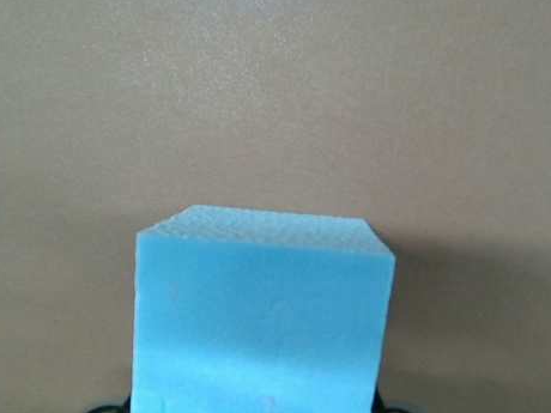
What distance separates the blue block near (262, 338) from the surface at (188, 228)? Reply in plain English.
In the real scene, the blue block near (262, 338) and the surface at (188, 228) are separated by 3.3 cm, point to point.
Of the surface at (286, 180) and the surface at (252, 326), is the latter farther from the camera? Answer yes or no.
No.
Let me check the distance from the surface at (286, 180) to the surface at (176, 76). Reply in plain English.
The vector from the surface at (286, 180) to the surface at (176, 76) has a length of 5.3 cm.
Using depth, how far is the surface at (332, 388) from the surface at (307, 277)? Reply in plain English.
The vector from the surface at (332, 388) to the surface at (307, 277) has a length of 2.8 cm.
Let me know the depth of the blue block near (262, 338). Reply in plain English.
Looking through the camera, the blue block near (262, 338) is about 10.7 cm away.
Next: the surface at (176, 76) or the surface at (307, 277), which is closer to the camera? Reply in plain English.
In the comparison between the surface at (176, 76) and the surface at (307, 277), the closer to the camera is the surface at (307, 277).
